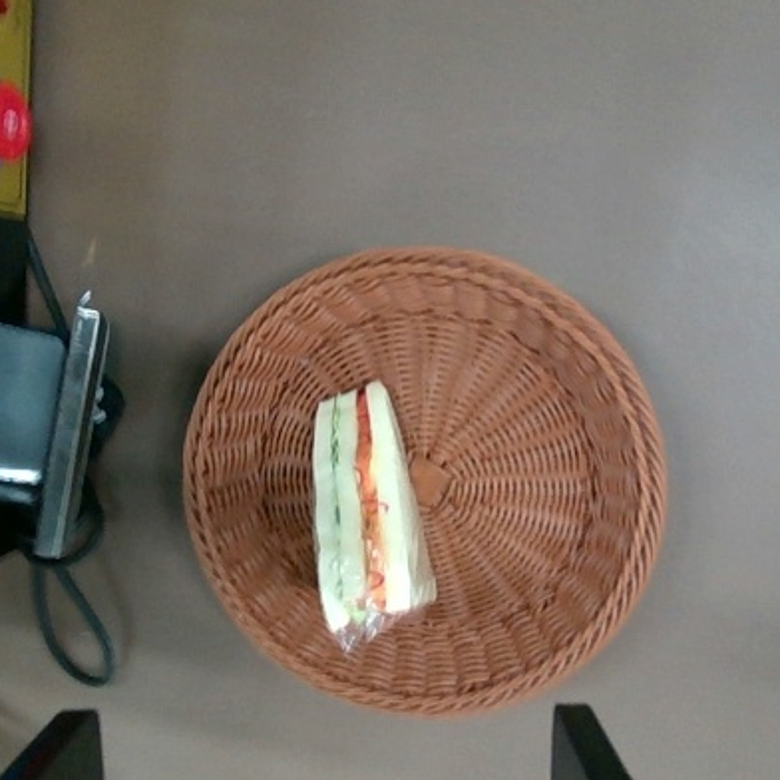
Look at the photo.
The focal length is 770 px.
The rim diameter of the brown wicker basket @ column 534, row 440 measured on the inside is 0.274 m.
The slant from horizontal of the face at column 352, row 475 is 41°.
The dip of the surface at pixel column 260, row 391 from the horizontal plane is 60°.
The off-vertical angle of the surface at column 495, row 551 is 86°.
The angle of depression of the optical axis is 79°.
